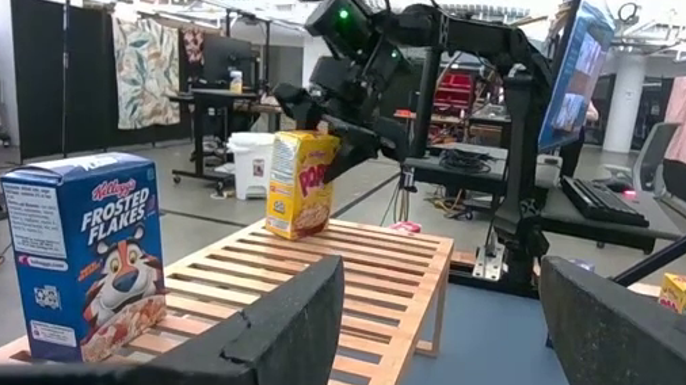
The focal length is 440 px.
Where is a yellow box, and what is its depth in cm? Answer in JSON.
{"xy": [305, 148], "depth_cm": 50.4}
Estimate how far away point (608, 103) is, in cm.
505.7
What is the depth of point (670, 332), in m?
0.07
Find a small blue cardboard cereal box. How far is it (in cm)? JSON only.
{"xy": [82, 201], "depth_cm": 25.4}
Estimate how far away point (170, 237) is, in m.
3.03
